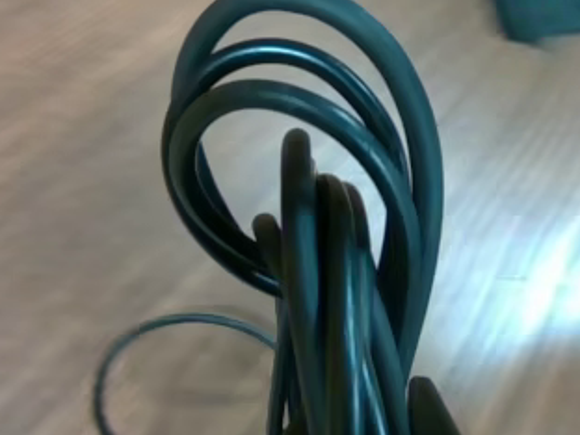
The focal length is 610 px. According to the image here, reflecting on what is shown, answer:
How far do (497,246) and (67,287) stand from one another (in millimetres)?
210

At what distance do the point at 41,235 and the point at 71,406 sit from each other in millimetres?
66

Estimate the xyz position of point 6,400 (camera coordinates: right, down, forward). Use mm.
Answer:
(-97, 63, 227)

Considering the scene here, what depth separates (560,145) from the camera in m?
0.36

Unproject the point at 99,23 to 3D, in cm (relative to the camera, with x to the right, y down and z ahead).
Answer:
(-8.8, -9.1, 29.4)

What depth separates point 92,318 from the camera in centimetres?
24.5

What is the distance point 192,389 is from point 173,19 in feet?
0.58

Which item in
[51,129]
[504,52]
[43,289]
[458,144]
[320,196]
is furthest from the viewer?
[504,52]

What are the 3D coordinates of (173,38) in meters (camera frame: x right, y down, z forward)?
(-0.056, -0.088, 0.304)

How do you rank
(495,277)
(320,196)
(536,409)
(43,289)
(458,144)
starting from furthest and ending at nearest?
(458,144), (495,277), (536,409), (43,289), (320,196)

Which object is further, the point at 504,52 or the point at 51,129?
the point at 504,52

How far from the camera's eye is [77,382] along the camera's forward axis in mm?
235

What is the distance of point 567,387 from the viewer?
299 millimetres

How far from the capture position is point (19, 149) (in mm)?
261

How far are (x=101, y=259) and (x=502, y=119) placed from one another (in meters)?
0.24

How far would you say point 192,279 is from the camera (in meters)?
0.26

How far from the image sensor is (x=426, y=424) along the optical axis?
0.245 feet

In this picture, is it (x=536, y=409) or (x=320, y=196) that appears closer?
(x=320, y=196)

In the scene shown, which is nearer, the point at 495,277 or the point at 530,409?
the point at 530,409

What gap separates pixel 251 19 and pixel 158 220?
117 mm

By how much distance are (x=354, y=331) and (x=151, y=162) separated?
215 millimetres

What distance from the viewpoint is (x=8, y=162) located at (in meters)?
0.26

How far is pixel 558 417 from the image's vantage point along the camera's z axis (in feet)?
0.95
